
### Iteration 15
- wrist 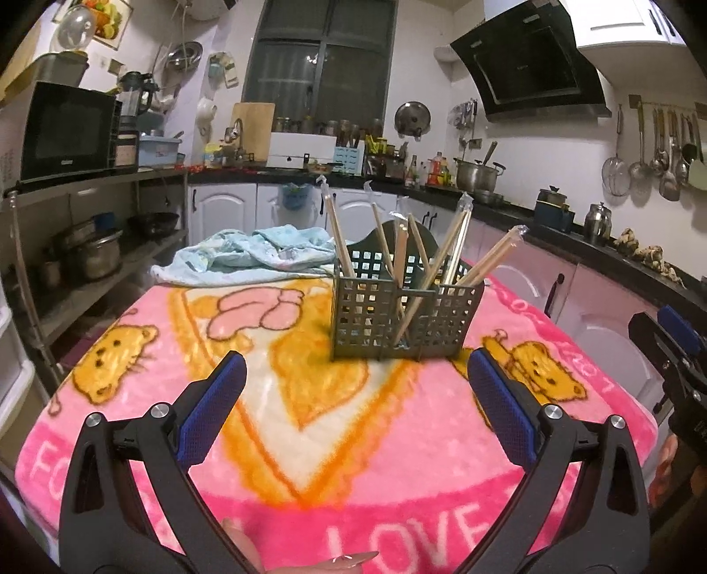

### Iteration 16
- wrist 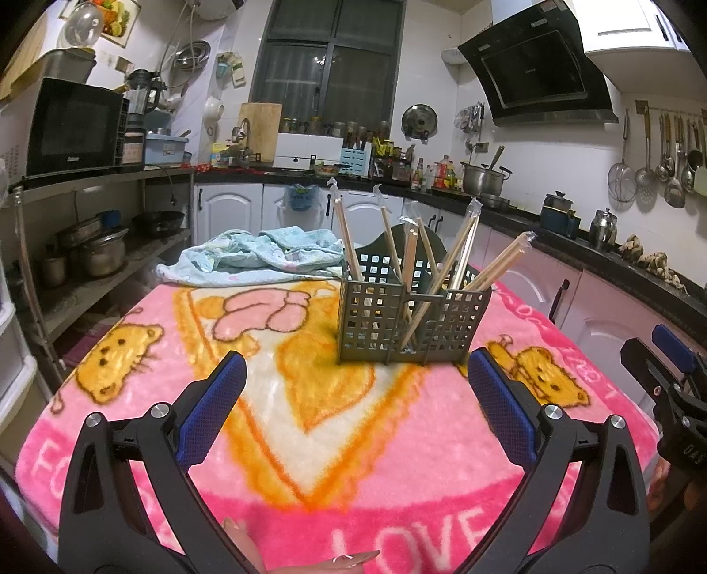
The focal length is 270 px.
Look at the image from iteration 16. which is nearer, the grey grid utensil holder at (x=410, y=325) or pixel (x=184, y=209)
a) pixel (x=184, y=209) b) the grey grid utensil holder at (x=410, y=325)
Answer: b
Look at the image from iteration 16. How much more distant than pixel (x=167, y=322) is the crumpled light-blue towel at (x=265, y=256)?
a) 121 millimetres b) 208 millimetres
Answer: b
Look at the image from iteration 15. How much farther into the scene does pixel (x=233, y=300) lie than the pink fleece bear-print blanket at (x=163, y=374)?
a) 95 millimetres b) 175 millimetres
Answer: b
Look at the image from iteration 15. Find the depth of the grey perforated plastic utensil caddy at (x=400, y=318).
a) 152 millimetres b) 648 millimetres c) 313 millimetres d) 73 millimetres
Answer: c
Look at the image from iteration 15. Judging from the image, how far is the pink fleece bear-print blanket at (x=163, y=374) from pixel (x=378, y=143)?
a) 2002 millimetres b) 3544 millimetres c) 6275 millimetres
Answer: a
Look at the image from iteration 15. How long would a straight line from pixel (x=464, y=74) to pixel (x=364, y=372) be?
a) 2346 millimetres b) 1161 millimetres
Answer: a
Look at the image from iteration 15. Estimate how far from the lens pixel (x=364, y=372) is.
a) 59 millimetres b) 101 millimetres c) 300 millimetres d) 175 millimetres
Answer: c
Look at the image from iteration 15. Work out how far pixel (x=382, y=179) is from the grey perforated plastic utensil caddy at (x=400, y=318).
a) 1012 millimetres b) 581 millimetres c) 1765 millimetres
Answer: c
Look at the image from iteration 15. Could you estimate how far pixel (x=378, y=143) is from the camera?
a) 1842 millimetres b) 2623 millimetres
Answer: a
